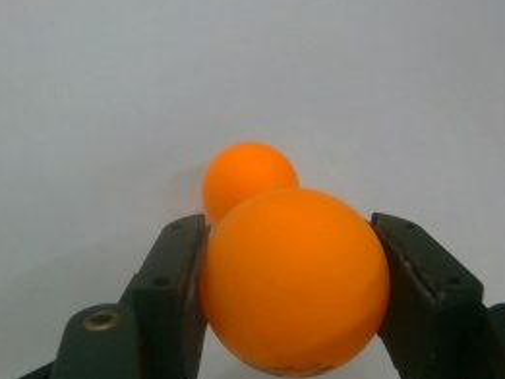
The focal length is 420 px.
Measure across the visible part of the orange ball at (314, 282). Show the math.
True size ≈ 3.6 cm
Edges: (200, 282), (387, 282)
Apparent size = 387 - 200 = 187 px
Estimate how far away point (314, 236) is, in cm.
6.7
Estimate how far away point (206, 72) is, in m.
0.244
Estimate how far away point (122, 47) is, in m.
0.243
